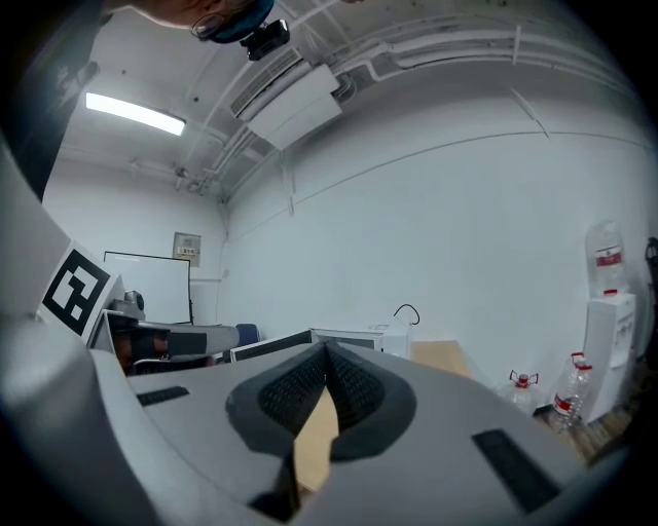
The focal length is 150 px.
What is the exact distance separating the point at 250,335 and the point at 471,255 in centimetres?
206.0

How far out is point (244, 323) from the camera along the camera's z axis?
194.1cm

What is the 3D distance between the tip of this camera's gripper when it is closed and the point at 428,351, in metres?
0.931

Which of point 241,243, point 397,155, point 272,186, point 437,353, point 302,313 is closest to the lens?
point 437,353

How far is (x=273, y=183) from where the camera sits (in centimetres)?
183.1

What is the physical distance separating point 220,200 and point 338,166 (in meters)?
2.398

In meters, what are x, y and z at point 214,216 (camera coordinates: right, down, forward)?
(-2.021, -0.843, 2.335)

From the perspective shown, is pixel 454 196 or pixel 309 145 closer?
pixel 454 196

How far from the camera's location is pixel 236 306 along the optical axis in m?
2.066

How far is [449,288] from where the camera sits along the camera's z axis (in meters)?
0.806

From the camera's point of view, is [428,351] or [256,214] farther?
[256,214]

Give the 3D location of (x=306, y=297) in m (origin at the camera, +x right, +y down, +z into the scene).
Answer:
(-0.191, 0.309, 1.380)

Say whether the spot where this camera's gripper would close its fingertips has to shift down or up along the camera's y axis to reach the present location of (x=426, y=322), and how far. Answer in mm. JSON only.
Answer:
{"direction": "down", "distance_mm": 324}

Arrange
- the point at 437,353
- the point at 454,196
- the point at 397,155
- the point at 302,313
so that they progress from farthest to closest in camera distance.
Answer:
1. the point at 302,313
2. the point at 397,155
3. the point at 454,196
4. the point at 437,353

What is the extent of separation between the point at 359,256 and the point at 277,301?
101.0 centimetres

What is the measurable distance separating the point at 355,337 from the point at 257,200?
7.080 feet

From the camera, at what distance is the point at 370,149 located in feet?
3.796

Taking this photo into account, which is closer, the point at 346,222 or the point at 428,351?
the point at 428,351

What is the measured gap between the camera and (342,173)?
50.81 inches

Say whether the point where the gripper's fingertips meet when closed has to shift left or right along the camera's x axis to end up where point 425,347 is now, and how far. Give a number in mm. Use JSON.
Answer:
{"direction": "right", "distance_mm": 581}

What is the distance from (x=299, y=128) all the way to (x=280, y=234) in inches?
45.83

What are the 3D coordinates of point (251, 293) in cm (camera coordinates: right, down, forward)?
(-99.1, 38.8, 186.9)

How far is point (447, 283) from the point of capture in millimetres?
816

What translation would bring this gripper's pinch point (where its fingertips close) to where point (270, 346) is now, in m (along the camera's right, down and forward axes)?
(-0.197, 0.245, 0.390)

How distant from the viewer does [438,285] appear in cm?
84.5

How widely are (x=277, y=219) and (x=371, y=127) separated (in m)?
1.380

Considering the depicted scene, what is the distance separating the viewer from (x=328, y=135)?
1432mm
